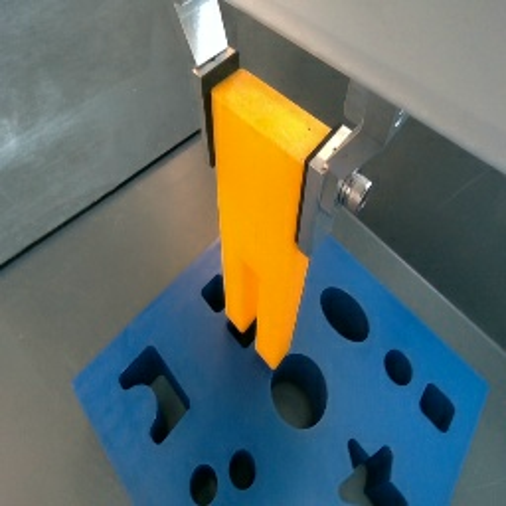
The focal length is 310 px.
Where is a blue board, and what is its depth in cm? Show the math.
Location: (362, 384)
Opposite edges: (82, 372), (473, 372)
Size in the image = 473 − 82 = 391 px
Physical size ≈ 30.1 cm
Distance = focal length × physical size ÷ size in the image = 310 × 30.1 ÷ 391 = 23.9 cm
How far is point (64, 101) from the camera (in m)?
0.346
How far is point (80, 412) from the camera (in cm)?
25.8
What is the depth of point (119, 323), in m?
0.295
